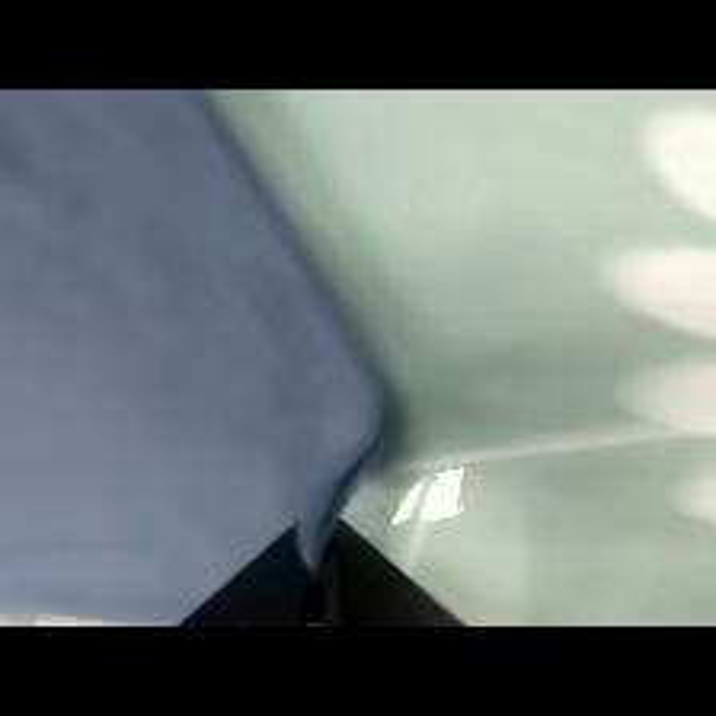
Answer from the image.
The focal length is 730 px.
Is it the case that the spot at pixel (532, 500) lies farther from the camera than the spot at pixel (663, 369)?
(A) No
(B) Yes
B
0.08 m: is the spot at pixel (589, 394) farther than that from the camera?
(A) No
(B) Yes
B
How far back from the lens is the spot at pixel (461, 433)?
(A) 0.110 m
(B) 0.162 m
B
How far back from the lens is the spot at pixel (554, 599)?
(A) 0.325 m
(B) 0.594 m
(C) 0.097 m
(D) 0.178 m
D
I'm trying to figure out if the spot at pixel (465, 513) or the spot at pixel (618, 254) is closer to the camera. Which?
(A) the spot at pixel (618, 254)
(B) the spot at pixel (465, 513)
A
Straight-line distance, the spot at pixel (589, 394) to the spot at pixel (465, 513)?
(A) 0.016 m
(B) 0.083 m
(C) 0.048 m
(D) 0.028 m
C
